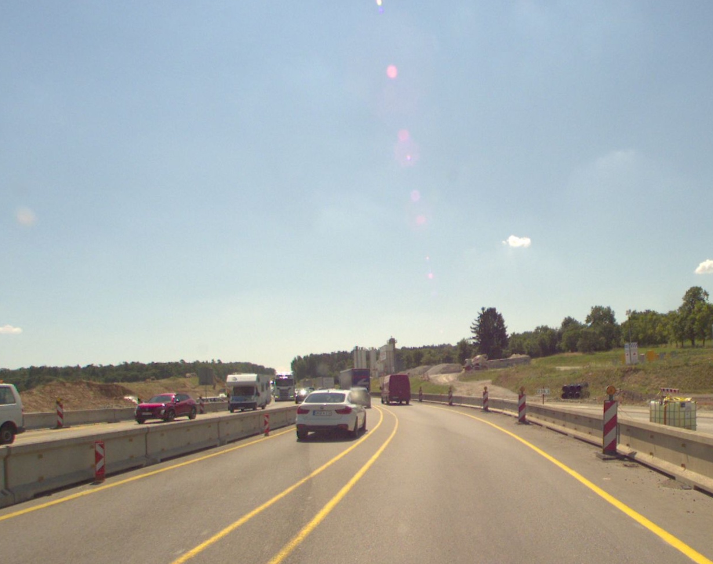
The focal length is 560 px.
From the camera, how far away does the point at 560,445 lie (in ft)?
42.4

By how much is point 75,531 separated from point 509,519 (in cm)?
473

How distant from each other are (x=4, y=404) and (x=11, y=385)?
29.7 inches

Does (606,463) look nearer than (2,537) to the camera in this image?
No

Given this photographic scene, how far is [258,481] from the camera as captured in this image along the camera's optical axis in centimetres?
929

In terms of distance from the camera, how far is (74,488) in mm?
9444

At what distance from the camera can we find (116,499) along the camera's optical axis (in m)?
8.19

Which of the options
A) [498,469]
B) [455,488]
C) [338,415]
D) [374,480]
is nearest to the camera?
[455,488]

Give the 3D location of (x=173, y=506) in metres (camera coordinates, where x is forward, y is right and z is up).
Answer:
(7.42, -2.34, -2.88)

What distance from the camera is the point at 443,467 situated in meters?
9.99

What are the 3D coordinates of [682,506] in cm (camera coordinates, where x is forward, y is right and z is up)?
(595, 395, -263)

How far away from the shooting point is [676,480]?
7.59 metres

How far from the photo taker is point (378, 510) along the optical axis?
21.5ft

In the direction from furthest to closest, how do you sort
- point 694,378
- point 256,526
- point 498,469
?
1. point 694,378
2. point 498,469
3. point 256,526

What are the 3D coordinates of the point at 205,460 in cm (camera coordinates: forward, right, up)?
(1233, -317, -380)

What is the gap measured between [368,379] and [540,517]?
72.4 metres

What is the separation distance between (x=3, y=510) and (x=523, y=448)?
9.68 m

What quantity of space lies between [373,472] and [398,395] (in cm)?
3765

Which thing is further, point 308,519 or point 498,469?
point 498,469

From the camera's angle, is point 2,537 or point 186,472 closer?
point 2,537

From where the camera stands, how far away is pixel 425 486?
8.02 metres

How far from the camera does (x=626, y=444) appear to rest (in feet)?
34.8

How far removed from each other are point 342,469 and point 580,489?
4521mm
